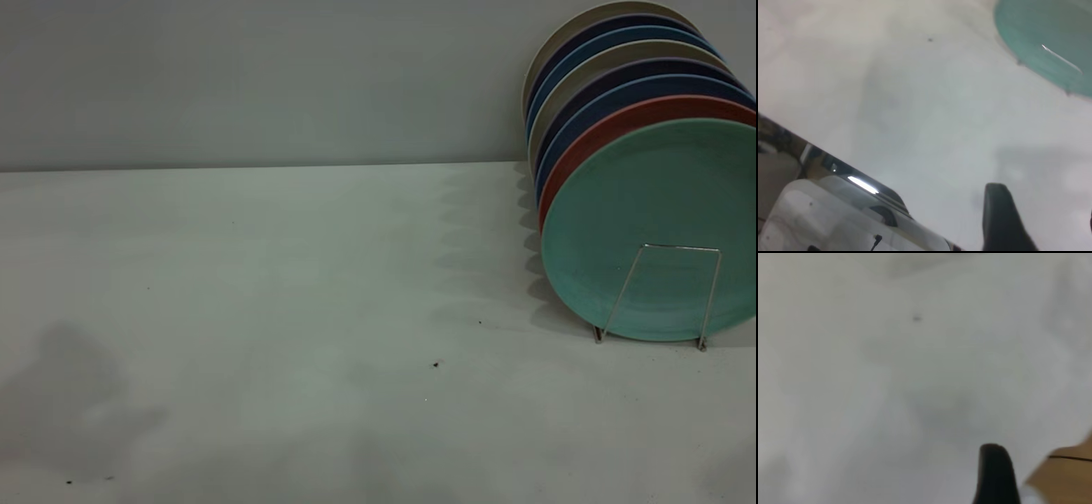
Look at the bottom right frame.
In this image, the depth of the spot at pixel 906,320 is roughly 50cm.
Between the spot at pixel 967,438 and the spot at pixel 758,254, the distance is 30cm.
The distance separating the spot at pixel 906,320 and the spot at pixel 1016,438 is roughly 20cm.
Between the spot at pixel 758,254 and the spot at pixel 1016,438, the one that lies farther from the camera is the spot at pixel 1016,438.
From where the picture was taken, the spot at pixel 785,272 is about 44cm away.
